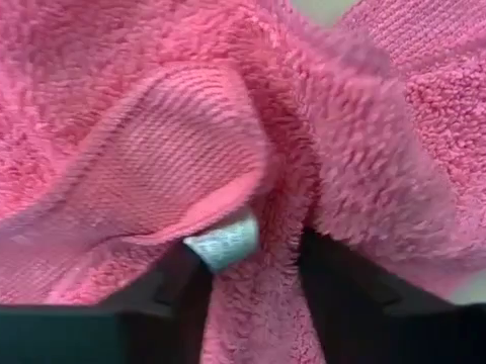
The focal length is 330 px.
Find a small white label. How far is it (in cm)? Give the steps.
Position in the image: (223, 243)
Edge pixels: (217, 226), (236, 262)
Span in pixels = √((236 - 217)² + (262 - 226)²) = 41 px
Actual span ≈ 1.2 cm
Depth = focal length × actual span / span in pixels = 330 × 1.2 / 41 = 9.7 cm
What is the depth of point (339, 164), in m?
0.094
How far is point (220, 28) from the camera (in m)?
0.092
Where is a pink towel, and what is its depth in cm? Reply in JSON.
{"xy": [258, 294], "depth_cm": 11.1}
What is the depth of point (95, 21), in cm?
9.1
